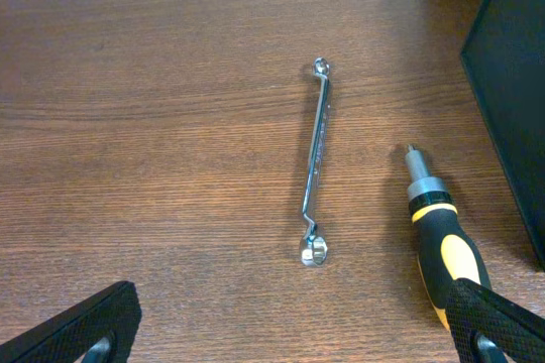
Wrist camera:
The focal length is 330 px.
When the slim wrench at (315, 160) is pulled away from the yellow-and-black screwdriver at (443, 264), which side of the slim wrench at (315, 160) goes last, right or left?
right

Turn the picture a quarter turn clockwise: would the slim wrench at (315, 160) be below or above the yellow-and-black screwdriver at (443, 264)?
above

